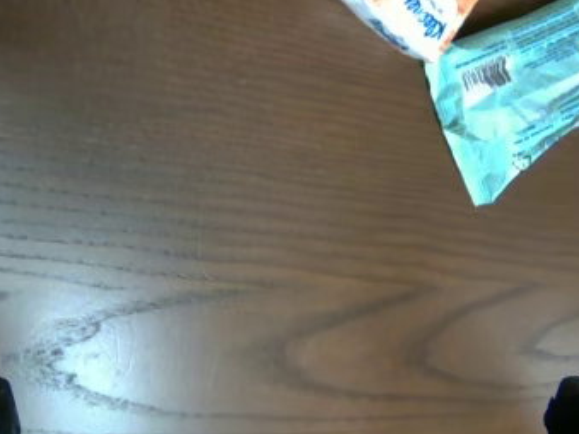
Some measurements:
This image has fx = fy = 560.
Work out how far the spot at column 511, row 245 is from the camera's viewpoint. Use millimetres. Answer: 340
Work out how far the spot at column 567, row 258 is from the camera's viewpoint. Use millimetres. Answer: 366
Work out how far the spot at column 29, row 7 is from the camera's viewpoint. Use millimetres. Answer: 196
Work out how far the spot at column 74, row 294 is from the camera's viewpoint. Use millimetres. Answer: 238
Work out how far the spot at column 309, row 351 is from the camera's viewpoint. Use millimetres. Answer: 302
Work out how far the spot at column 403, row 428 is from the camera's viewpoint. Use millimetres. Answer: 355
